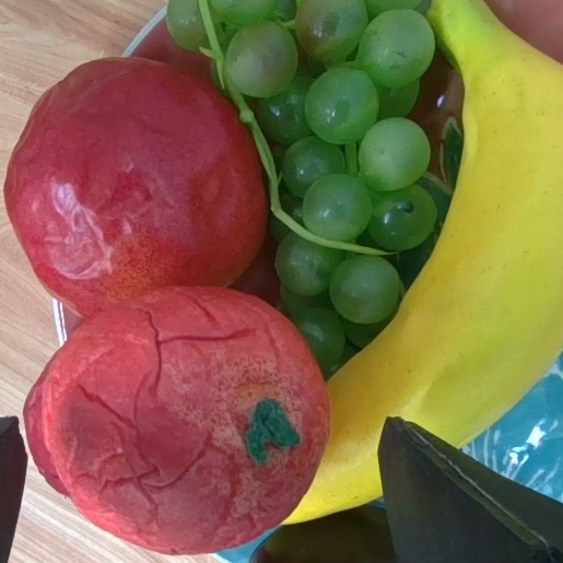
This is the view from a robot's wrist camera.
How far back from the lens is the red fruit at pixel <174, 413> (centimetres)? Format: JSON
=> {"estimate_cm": 13.9}
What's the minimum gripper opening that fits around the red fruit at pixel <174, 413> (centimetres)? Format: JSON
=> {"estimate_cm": 6.2}
